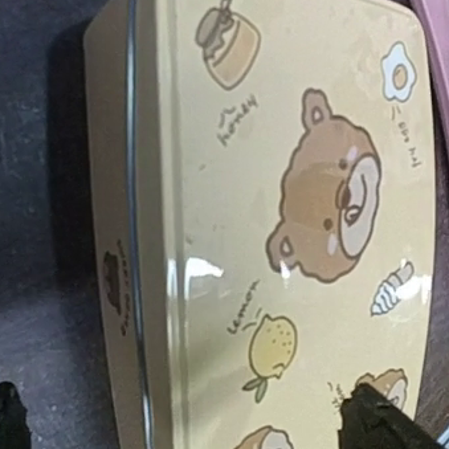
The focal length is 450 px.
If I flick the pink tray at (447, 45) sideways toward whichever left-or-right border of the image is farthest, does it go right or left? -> left
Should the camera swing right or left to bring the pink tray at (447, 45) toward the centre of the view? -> right
